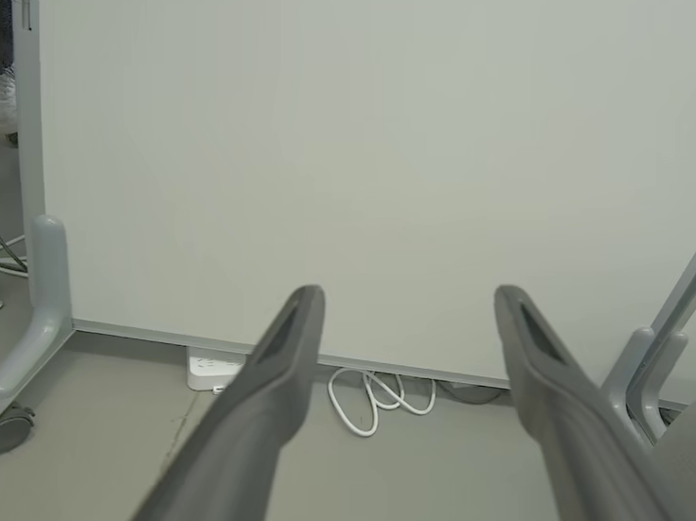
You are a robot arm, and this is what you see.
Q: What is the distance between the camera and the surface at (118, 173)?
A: 65.6 centimeters
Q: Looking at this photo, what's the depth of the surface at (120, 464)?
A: 64.8 centimeters
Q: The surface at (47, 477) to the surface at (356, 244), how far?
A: 48.6 centimeters
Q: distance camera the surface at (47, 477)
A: 61.8 centimeters
